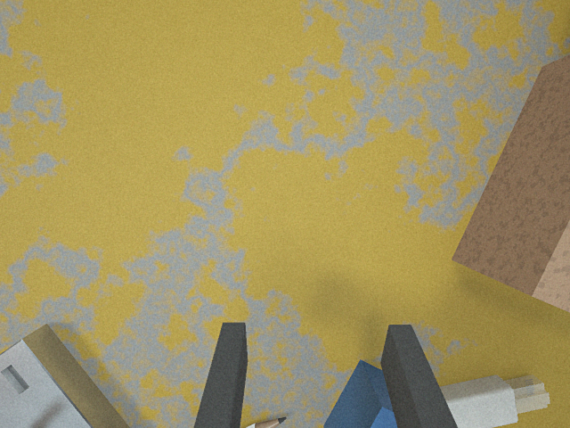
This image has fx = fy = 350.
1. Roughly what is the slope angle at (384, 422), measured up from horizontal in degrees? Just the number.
0
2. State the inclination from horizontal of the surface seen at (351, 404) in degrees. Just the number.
90
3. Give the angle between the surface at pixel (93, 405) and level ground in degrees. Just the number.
90
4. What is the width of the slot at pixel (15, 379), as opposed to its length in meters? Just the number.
0.005
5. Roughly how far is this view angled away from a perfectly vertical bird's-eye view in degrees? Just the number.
6
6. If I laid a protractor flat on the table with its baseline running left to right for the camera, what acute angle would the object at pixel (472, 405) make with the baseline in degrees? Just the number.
12
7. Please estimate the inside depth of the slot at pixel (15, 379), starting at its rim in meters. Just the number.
0.003
